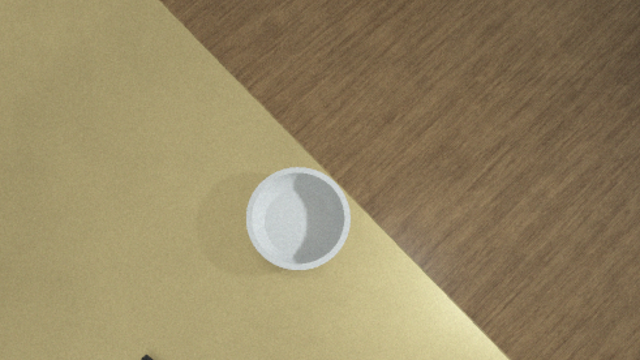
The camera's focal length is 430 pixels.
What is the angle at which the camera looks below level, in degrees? 75 degrees.
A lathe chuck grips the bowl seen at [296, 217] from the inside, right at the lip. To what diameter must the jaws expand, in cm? 7.8 cm.
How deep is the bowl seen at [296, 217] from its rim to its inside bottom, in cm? 2.2 cm.
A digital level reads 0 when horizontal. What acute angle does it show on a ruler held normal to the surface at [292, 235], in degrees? 90 degrees.
